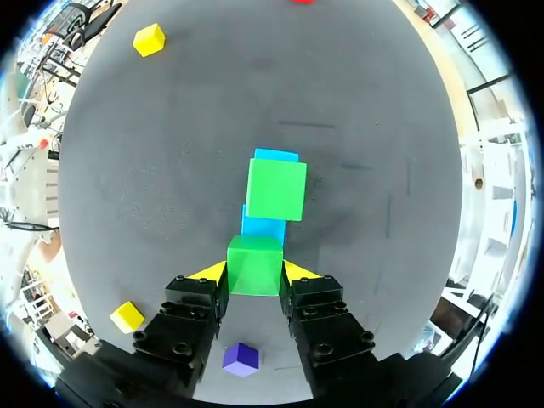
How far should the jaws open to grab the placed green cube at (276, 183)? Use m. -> Around 0.029 metres across.
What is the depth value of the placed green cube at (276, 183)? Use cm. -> About 9.1 centimetres from the camera.
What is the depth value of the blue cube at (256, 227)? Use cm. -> That's 12.0 centimetres.
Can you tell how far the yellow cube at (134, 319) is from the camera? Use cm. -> 13.9 centimetres.
